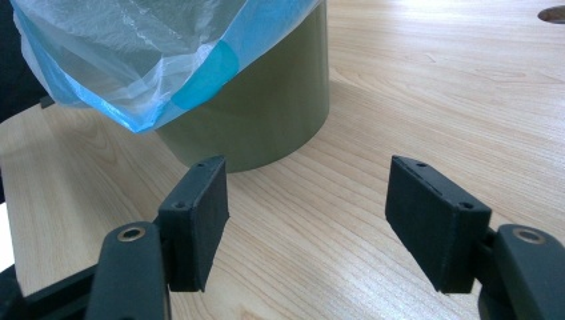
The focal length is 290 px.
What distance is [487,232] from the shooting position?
0.227ft

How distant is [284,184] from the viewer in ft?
0.70

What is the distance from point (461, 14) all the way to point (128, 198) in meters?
0.42

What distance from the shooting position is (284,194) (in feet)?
0.68

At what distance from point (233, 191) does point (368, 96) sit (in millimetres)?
152

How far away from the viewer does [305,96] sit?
219 mm

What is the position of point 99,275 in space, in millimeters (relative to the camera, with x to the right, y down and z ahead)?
(-33, 21, 53)

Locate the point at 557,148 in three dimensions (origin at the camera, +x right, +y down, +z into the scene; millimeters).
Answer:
(175, -7, 182)

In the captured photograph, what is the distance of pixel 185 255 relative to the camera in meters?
0.07

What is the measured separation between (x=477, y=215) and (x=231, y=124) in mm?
162

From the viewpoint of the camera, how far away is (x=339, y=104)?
0.891 feet

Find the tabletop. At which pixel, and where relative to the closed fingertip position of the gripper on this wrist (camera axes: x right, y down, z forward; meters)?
(432, 86), offset (0.126, -0.073, 0.147)

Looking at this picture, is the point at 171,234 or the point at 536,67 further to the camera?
the point at 536,67

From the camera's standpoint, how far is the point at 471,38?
304mm

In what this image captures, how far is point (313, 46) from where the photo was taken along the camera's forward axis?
0.664ft

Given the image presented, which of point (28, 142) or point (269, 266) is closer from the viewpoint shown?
point (269, 266)

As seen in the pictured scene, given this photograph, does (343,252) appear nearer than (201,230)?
No

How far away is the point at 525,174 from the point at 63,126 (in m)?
0.49
